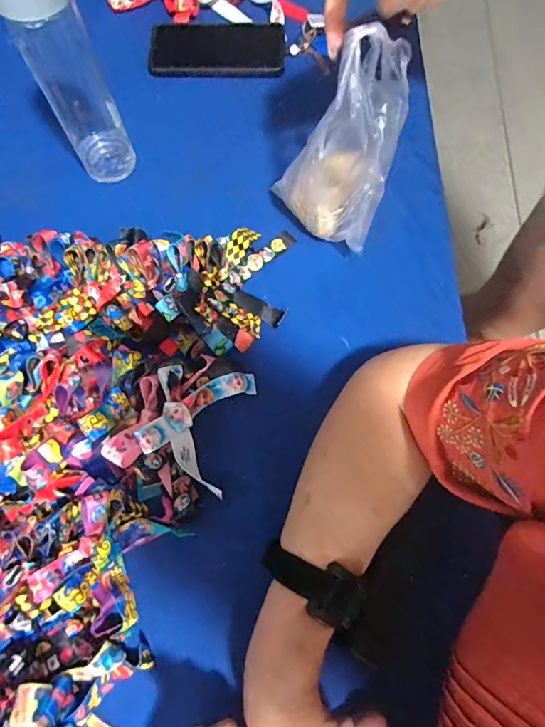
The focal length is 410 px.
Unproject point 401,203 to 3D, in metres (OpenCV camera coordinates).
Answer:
(0.141, -0.175, 0.455)

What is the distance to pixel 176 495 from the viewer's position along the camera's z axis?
14.03 inches

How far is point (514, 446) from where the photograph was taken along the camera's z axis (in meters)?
0.227

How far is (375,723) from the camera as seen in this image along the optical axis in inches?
12.01

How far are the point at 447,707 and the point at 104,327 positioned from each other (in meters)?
0.387

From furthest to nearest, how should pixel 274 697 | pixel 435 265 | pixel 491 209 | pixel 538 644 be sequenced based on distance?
pixel 491 209, pixel 435 265, pixel 274 697, pixel 538 644

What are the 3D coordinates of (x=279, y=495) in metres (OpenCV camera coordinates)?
(0.006, 0.122, 0.384)

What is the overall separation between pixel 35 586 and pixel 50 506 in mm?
67

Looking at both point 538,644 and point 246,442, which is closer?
point 538,644

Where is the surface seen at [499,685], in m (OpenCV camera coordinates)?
(0.123, 0.175, 0.226)

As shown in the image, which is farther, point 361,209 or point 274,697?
point 361,209

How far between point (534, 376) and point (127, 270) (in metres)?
0.345

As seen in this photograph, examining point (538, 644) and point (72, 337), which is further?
point (72, 337)

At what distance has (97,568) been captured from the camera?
32.3 cm

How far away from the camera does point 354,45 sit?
0.292m

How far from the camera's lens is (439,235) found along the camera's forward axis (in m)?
0.450

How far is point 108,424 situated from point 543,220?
526 millimetres

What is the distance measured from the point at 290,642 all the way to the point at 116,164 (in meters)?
0.498

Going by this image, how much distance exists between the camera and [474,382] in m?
0.259

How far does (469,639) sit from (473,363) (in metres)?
0.172

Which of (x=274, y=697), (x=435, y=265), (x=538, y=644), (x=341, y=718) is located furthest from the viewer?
(x=435, y=265)

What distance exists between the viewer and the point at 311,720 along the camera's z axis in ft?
0.822

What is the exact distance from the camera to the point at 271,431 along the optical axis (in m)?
0.396
